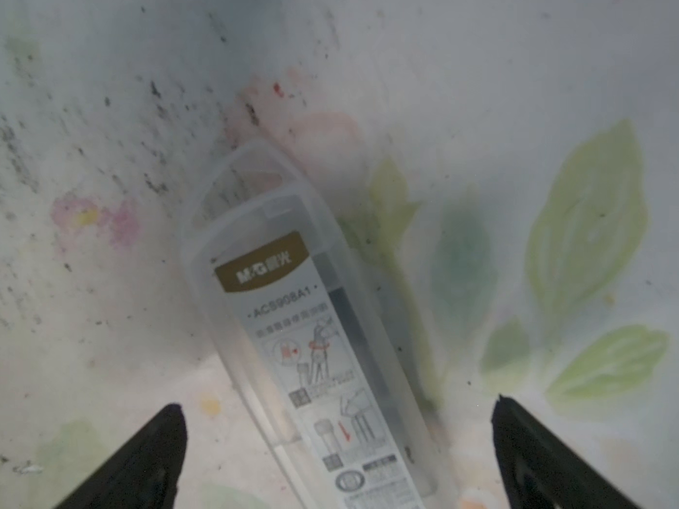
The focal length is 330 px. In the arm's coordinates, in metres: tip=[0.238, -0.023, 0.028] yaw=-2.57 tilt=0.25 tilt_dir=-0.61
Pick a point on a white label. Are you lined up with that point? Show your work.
White label: at (285, 313)
Where the gripper would land: (331, 418)
Gap right in the picture ≈ -0.011 m
Gap up in the picture ≈ 0.032 m
Picture right, in the arm's axes = (cos(yaw), sin(yaw)) = (cos(-2.57), sin(-2.57)) = (-0.841, -0.541)
Picture up, in the arm's axes = (-sin(yaw), cos(yaw)) = (0.541, -0.841)
Move = gap right * picture right + gap up * picture up = -0.011 * (-0.841, -0.541) + 0.032 * (0.541, -0.841) = (0.027, -0.021) m
Target = tip + move = (0.238, -0.023) + (0.027, -0.021) = (0.265, -0.044) m
Length of the move = sqrt(0.027^2 + (-0.021)^2) = 0.034 m
Lined up (within 0.02 m)? 0.034 >= 0.02, so no
